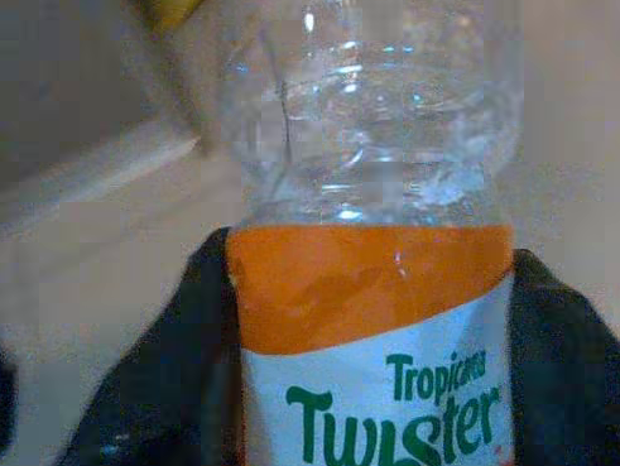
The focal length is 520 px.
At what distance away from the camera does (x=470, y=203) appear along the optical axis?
0.255ft

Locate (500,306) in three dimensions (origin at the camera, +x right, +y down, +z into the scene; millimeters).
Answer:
(28, 11, 76)

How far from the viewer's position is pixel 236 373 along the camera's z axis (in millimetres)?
72

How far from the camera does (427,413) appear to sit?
69 mm

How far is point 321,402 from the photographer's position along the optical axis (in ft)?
0.227

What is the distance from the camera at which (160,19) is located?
31.62 inches

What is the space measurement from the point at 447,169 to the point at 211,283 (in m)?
0.040

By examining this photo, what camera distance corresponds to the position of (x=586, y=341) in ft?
0.217

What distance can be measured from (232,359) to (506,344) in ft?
0.131

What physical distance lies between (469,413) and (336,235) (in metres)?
0.031

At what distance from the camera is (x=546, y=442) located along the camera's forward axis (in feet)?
0.220

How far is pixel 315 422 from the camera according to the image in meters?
0.070

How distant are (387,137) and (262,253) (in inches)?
1.09

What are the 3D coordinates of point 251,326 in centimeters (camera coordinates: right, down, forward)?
(-0.8, 1.3, 7.3)

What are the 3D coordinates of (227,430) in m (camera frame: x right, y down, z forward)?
(-0.011, 0.026, 0.069)

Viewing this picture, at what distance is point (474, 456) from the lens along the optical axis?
7.2 centimetres
